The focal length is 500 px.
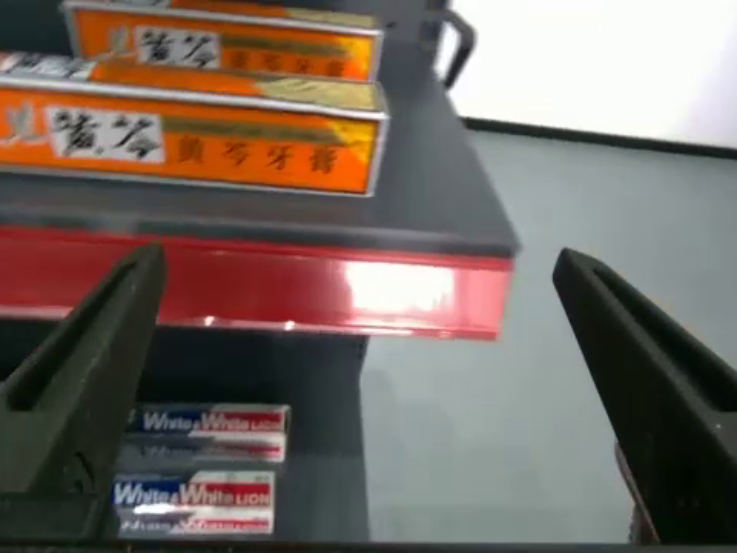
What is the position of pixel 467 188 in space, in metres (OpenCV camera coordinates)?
(0.052, -0.047, 0.273)

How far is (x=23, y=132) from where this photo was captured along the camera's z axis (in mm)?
215

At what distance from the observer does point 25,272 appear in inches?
8.60

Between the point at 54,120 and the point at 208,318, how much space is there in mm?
113

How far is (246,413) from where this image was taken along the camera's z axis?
1.795ft

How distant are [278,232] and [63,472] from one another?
0.17 meters

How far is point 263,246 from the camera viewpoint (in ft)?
0.76

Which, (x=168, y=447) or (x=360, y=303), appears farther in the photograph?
(x=168, y=447)

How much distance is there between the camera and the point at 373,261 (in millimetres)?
242

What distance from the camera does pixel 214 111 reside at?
220mm

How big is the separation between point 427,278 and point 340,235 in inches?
1.94

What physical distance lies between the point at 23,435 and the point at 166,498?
0.48 meters

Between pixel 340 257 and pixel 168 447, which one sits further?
pixel 168 447

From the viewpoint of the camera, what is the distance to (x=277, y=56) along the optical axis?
1.051ft

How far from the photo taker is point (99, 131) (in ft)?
0.72

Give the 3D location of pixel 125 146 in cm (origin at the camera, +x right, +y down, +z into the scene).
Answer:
(-11.4, -6.1, 22.6)

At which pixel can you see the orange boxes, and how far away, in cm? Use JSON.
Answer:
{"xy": [165, 131], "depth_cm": 22.3}
